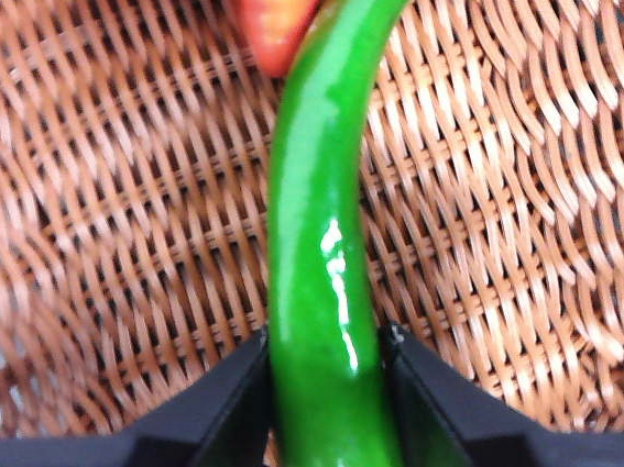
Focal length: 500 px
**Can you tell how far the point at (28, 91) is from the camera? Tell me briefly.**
It's about 6.0 inches away.

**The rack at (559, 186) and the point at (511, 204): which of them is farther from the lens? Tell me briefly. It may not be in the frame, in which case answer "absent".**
absent

